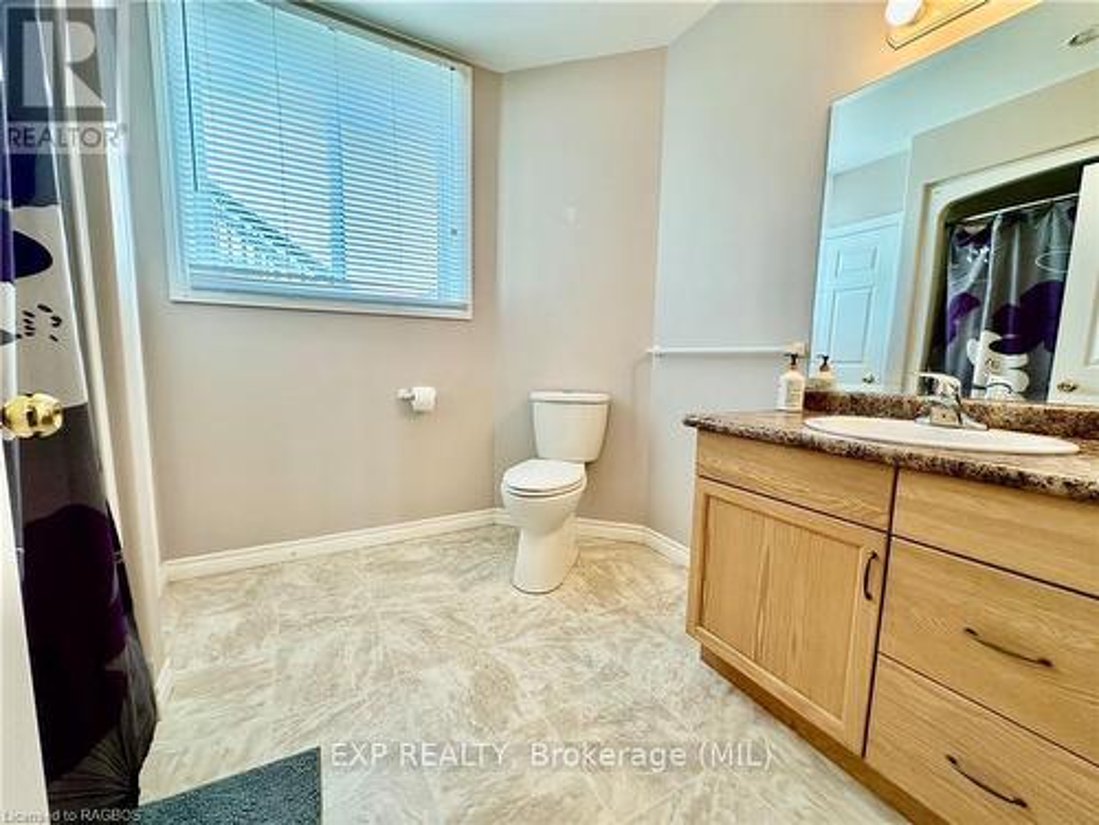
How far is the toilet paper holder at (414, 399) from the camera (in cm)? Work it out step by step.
Opposite edges: (397, 397), (436, 397)
True size: about 18.4 cm
Size in pixels = 436 - 397 = 39 px
Focal length: about 480 px
Distance = focal length * true size / size in pixels = 480 * 18.4 / 39 = 226.5 cm
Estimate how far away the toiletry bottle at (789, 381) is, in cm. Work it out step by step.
Opposite edges: (794, 352), (789, 412)
True size: about 19.2 cm
Size in pixels = sqrt((794 - 789)^2 + (412 - 352)^2) = 60 px
Distance = focal length * true size / size in pixels = 480 * 19.2 / 60 = 153.6 cm
